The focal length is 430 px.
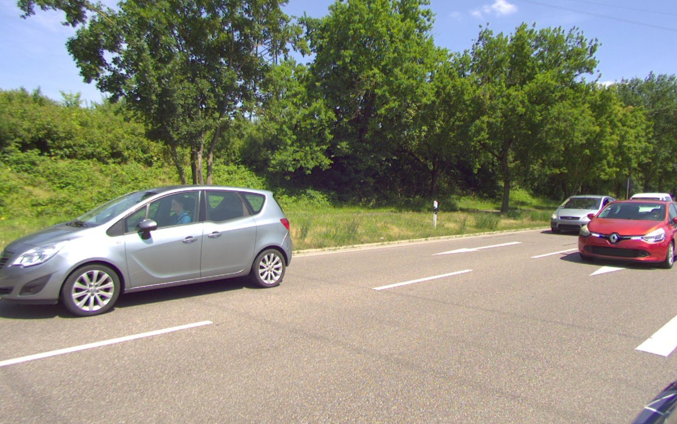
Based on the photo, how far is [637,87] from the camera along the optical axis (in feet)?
150

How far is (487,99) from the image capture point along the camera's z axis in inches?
856

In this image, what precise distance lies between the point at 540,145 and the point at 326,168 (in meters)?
12.7

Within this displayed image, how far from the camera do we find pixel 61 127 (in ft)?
62.0

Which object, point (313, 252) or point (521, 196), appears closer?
point (313, 252)

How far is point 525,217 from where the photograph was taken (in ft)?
77.2

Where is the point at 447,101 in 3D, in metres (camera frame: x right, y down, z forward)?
(6.38, -6.29, 25.84)

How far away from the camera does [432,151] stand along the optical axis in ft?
114

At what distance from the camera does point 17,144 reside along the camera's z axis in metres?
17.0

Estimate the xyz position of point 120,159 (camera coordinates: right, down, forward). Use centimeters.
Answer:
(-1091, -253, 2097)

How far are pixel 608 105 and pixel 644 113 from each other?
12289mm

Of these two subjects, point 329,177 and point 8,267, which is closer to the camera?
point 8,267

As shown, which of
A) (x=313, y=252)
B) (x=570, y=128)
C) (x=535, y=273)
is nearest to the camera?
(x=535, y=273)

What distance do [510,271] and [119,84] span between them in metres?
9.74

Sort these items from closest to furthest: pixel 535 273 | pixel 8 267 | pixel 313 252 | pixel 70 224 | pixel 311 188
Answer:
pixel 8 267 → pixel 70 224 → pixel 535 273 → pixel 313 252 → pixel 311 188

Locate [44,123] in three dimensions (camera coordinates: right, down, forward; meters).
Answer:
(-12.79, -3.71, 17.94)

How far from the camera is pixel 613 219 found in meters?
10.5

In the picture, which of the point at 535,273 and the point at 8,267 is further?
the point at 535,273

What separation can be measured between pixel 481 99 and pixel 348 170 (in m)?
8.72

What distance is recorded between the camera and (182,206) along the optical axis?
20.7ft

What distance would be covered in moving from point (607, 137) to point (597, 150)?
3.87 feet

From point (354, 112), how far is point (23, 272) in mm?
23504

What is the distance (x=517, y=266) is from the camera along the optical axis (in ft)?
31.1
